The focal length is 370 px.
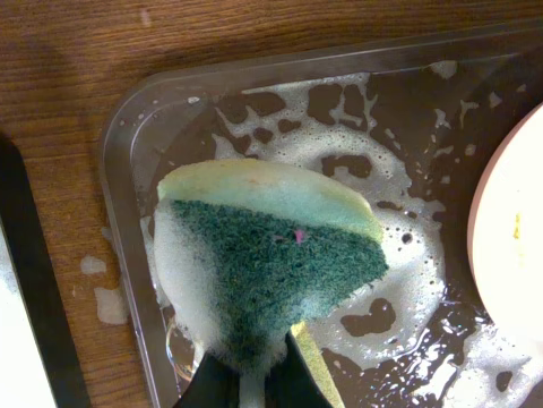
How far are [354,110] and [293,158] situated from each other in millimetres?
44

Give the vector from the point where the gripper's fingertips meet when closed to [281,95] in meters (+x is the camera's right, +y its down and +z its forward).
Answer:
(0.010, -0.094, 0.111)

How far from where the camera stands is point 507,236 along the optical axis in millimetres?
233

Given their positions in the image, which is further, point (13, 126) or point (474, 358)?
point (474, 358)

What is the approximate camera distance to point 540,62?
210mm

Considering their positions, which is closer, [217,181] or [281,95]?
[217,181]

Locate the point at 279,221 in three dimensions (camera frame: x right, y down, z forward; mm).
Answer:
(2, 4, 76)

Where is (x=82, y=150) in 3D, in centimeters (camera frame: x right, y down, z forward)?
(-11.1, -3.1, 20.9)

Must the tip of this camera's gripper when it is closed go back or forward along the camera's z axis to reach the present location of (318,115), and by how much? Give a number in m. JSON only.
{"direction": "forward", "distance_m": 0.115}

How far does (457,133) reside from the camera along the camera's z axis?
216mm

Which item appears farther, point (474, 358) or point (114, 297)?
point (474, 358)

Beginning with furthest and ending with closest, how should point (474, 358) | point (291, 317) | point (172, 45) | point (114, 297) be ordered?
point (474, 358), point (114, 297), point (172, 45), point (291, 317)

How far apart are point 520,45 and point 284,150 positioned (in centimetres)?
14.2

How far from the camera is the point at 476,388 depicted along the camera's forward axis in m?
0.256

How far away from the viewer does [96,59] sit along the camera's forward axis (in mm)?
199

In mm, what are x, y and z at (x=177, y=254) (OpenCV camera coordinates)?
(-21, 11, 80)

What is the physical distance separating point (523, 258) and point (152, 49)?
0.258 meters

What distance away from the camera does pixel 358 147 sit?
8.46 inches

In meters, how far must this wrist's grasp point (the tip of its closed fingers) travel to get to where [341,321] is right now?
0.158

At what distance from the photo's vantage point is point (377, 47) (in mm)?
201

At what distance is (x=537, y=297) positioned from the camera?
243mm

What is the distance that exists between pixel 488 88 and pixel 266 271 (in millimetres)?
200

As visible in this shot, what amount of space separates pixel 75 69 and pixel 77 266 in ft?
0.385

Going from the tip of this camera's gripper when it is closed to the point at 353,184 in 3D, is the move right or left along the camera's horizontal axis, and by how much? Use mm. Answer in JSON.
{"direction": "right", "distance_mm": 53}

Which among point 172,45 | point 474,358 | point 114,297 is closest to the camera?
point 172,45

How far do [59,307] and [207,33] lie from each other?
0.187 meters

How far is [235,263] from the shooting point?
75 millimetres
